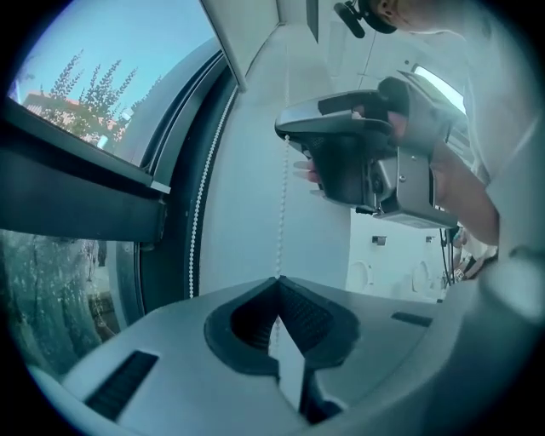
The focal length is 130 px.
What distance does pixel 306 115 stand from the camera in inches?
3.57

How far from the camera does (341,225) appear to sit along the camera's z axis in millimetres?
168

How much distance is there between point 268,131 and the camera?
0.20 m

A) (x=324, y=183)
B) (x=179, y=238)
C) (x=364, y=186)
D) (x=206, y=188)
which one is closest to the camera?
(x=364, y=186)

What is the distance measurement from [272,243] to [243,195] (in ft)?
0.29

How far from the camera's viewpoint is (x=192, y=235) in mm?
174

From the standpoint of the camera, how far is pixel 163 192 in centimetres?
15.0

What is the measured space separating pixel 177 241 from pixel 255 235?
4.67 inches

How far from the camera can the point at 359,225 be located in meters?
1.48

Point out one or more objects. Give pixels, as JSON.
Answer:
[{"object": "bead chain", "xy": [283, 204]}]

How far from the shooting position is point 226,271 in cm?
18.4

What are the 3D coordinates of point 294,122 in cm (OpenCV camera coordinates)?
(1.8, -8.4, 9.9)

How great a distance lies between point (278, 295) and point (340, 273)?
106mm

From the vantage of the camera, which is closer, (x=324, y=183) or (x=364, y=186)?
(x=364, y=186)

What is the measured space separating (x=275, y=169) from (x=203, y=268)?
0.647 feet

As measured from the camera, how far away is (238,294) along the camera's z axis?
3.10 inches

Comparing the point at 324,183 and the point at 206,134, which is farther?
the point at 206,134

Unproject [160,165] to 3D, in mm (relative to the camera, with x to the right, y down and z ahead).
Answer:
(-159, -72, 139)
